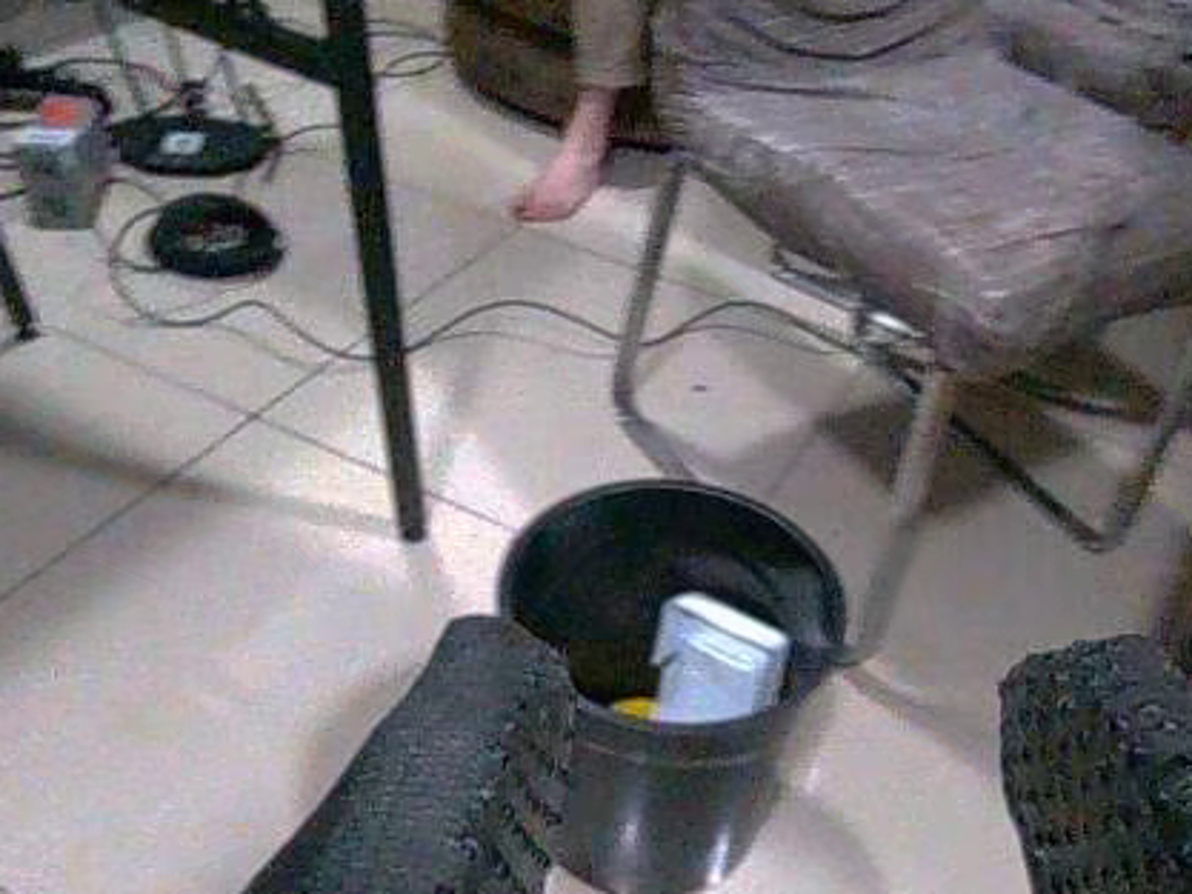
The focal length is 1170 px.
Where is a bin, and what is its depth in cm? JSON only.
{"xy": [696, 815], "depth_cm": 83.3}
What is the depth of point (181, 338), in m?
1.401
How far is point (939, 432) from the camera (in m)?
0.933
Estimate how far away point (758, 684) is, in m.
0.922
